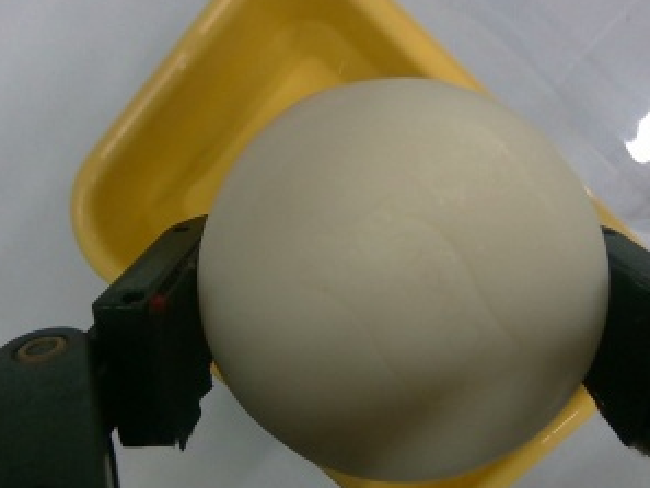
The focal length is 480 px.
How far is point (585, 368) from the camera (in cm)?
7.9
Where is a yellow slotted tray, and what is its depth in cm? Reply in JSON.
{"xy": [300, 31], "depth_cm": 12.1}
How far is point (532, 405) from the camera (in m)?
0.075
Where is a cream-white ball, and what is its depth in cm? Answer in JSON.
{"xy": [403, 263], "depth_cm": 6.8}
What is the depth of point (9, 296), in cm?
15.7
